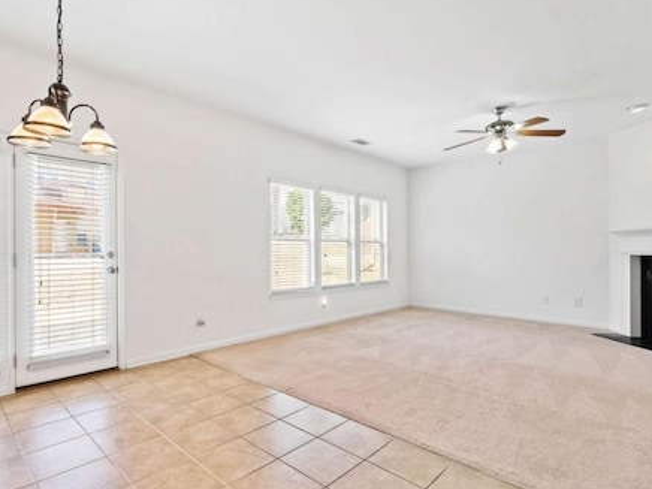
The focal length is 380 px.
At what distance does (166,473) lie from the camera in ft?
6.45

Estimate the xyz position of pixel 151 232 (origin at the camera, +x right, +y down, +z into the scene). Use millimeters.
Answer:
(-1825, -129, 3730)

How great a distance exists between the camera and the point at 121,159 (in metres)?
3.50

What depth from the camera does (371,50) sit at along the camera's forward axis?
3203mm

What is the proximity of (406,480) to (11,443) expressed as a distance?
2349mm

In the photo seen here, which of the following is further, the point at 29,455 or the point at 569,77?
the point at 569,77

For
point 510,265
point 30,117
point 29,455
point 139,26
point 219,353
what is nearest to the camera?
point 30,117

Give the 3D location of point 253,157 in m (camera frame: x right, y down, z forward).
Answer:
(-0.97, -1.13, 4.81)

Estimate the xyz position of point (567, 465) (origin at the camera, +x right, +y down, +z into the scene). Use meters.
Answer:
(1.29, 1.20, 2.25)

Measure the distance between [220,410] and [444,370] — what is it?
7.23 ft

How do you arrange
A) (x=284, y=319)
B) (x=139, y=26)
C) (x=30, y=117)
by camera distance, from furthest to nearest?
(x=284, y=319), (x=139, y=26), (x=30, y=117)

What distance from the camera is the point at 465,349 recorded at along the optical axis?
4653 millimetres

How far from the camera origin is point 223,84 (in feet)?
12.1

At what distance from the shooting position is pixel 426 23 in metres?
2.85

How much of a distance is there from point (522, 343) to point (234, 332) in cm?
356

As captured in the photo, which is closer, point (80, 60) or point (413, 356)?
point (80, 60)

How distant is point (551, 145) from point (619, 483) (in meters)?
5.26

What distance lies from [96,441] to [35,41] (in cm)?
304

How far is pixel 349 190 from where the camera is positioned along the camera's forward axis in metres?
6.41

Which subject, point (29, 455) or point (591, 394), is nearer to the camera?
point (29, 455)

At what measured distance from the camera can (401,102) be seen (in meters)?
4.36

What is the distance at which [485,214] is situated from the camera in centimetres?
698

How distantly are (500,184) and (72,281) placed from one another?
6497 millimetres
